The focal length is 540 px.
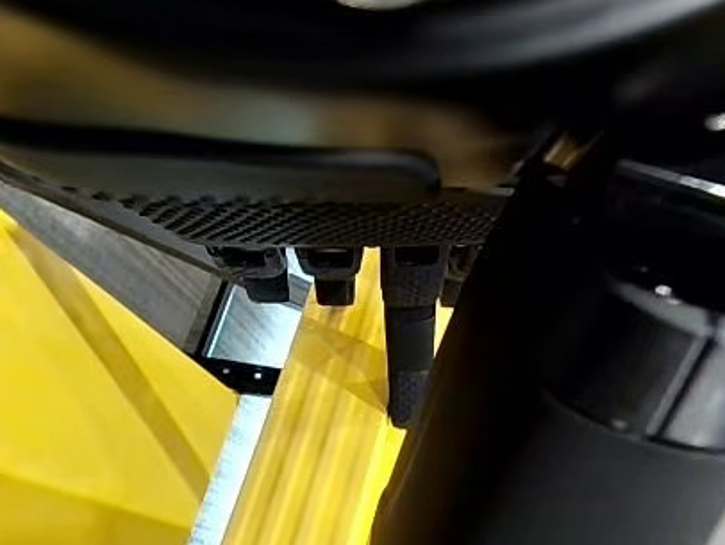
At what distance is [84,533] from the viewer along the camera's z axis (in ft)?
1.60

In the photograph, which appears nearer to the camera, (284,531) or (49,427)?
(284,531)

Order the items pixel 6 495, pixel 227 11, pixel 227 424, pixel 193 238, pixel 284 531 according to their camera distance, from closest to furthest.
pixel 227 11
pixel 193 238
pixel 284 531
pixel 6 495
pixel 227 424

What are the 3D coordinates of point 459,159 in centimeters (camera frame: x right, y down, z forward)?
(1.1, -1.3, 6.5)

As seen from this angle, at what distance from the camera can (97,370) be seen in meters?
0.52

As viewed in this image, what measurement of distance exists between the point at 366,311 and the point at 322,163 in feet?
0.52

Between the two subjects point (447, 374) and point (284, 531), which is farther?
point (284, 531)

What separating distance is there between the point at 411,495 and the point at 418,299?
8.4 centimetres

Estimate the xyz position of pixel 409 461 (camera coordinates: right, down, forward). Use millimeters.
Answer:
(7, 28, 77)

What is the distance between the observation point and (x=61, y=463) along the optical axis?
1.568 feet

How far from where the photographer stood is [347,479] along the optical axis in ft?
0.61

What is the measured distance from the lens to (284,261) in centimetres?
15.3

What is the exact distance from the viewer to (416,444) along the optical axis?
0.07 meters

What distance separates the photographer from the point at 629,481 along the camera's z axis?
57mm

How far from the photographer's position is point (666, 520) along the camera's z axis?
58 millimetres

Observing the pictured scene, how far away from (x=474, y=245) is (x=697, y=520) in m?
0.06

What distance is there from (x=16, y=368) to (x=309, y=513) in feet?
1.26

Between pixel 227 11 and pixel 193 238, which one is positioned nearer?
pixel 227 11

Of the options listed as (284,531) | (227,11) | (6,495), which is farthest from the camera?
(6,495)

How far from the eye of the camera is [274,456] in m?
0.21

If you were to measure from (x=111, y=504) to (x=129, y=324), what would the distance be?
180 mm

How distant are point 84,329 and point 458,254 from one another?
1.598ft

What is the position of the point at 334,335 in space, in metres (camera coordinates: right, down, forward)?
(-0.011, 0.026, 0.221)
